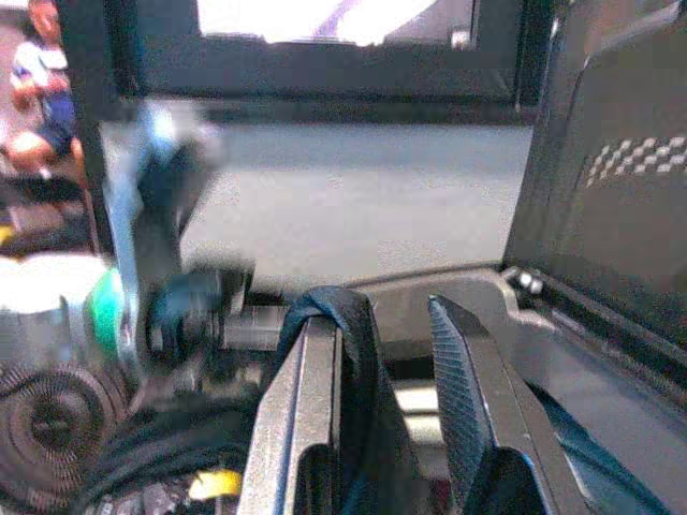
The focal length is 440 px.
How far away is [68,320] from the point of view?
0.199 meters

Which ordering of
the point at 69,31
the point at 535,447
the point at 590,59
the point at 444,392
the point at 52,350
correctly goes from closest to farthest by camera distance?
the point at 535,447
the point at 444,392
the point at 52,350
the point at 590,59
the point at 69,31

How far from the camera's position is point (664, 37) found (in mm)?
295

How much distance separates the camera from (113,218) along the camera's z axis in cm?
15.5

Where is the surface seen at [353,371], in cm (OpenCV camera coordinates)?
(0.2, 2.2, 8.0)

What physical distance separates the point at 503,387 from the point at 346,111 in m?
0.551

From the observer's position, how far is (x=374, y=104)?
0.590 meters

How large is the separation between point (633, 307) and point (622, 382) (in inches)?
2.16

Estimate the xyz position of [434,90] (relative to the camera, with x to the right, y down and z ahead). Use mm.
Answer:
(126, -225, 605)

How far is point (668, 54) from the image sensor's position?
293 millimetres

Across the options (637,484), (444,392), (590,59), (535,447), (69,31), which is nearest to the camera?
(535,447)

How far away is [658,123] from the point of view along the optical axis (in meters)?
0.300

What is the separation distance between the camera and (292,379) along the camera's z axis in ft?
0.247

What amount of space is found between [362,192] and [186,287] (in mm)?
457

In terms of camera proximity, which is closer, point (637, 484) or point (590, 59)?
point (637, 484)

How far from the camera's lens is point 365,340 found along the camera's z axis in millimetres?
85

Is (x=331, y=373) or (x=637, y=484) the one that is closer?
(x=331, y=373)

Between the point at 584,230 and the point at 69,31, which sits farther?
the point at 69,31

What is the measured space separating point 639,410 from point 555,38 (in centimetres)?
32.4

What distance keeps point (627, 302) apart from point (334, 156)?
0.392 m

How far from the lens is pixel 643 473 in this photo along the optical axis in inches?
11.26

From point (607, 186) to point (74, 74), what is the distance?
1.894 feet

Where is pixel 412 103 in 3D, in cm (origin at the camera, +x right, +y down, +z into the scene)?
(9.6, -20.6, 60.1)
